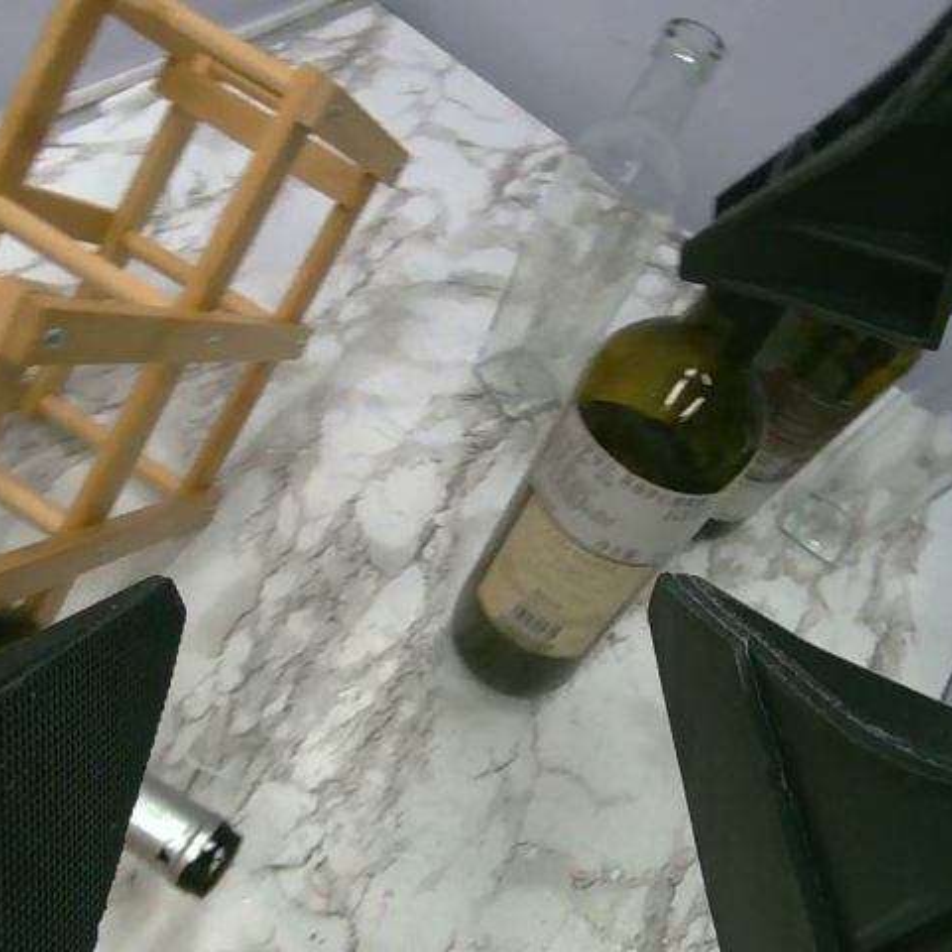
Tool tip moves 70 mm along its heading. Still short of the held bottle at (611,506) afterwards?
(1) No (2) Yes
(2)
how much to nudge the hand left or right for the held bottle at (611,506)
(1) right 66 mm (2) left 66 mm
(1)
